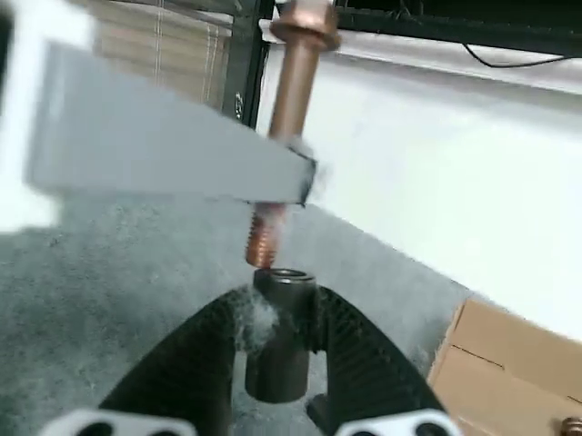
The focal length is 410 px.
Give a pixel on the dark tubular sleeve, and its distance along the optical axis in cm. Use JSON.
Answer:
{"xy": [276, 359], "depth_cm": 11.8}

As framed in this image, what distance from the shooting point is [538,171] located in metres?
0.439

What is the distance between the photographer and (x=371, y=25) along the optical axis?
0.532m

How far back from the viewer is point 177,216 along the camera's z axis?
21.62 inches

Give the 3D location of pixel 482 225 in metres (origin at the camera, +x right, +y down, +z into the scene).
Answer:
(0.215, 0.009, 0.490)

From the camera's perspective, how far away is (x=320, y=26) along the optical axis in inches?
4.54

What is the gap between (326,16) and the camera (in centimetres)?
11.6

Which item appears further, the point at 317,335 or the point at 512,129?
the point at 512,129

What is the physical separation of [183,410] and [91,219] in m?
0.486

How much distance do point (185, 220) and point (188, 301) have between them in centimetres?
18.9

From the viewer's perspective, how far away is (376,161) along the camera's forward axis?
0.590 m

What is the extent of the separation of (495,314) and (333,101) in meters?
0.403

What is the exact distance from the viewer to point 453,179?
0.509 m

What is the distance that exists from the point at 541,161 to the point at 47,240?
53.1 centimetres

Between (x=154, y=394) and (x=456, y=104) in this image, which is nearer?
(x=154, y=394)

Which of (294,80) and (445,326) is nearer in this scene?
(294,80)

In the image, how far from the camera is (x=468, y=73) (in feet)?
1.500

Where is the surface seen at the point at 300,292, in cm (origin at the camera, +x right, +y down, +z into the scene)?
(0.0, 2.2, 12.1)
